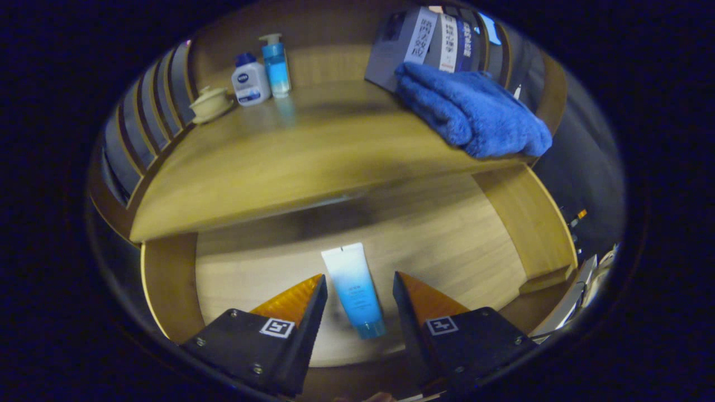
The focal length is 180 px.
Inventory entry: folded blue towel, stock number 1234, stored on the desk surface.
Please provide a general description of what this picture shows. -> A two-jawed gripper is positioned over an open wooden drawer containing a tube, beneath a wooden surface that holds bottles, a small lidded pot, boxes and a blue cloth.
Can you tell how far the white-to-blue tube at (353,287) is from the camera? (Unit: inches) No need to be exact. -> Roughly 7 inches.
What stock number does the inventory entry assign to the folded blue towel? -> Stock number 1234
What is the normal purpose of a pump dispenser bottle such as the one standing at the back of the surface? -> It is normally used to dispense a liquid, such as soap or lotion, in small amounts.
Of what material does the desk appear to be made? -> Wood or a wood-like laminate
